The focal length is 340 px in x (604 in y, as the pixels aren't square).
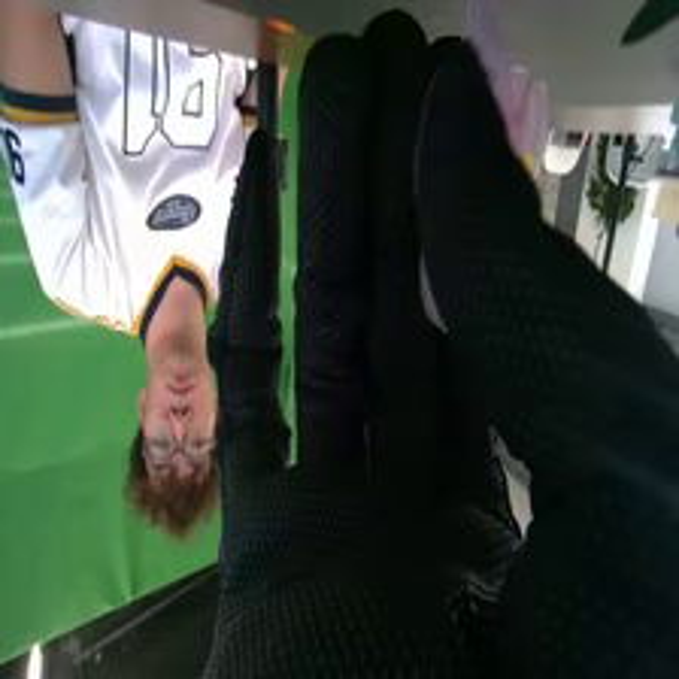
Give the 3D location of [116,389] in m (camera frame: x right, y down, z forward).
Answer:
(-0.759, 0.099, 1.141)

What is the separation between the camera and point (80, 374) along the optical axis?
3.492 ft

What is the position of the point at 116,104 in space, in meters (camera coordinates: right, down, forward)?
(-0.325, -0.188, 0.487)

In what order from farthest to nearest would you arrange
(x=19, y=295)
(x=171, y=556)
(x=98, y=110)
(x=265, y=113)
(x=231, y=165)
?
(x=171, y=556) → (x=19, y=295) → (x=231, y=165) → (x=98, y=110) → (x=265, y=113)

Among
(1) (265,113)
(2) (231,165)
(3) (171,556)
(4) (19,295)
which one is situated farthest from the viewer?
(3) (171,556)

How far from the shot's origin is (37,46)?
1.311ft

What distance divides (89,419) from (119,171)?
818 mm

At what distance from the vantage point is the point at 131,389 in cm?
116.8

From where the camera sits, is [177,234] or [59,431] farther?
[59,431]

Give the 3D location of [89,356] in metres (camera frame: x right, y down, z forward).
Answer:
(-0.795, 0.034, 1.065)

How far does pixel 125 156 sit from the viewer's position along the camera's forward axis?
20.58 inches

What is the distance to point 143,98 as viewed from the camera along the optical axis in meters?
0.506

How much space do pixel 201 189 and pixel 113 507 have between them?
965 millimetres

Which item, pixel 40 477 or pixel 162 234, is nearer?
pixel 162 234

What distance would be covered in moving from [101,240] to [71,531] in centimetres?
94.6

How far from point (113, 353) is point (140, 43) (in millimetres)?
824

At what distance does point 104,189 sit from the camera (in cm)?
52.1

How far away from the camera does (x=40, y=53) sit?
403mm

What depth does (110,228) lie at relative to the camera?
551 millimetres

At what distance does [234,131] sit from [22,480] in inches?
39.30

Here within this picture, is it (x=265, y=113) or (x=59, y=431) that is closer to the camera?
(x=265, y=113)

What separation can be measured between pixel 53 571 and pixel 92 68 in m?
1.162

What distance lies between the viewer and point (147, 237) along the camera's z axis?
0.600 m
